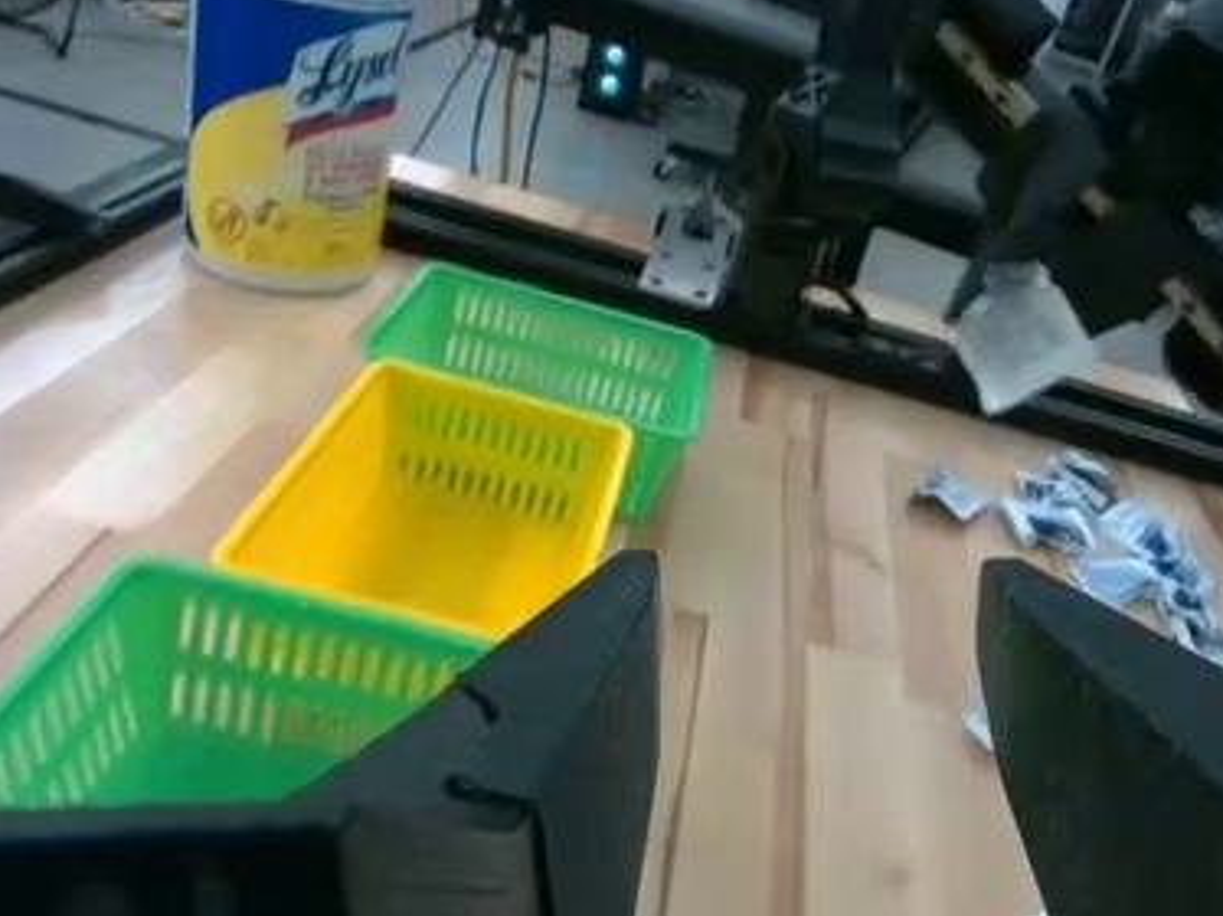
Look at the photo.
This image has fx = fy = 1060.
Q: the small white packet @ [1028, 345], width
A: 4.1 centimeters
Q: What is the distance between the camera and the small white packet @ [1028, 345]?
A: 36.4 centimeters
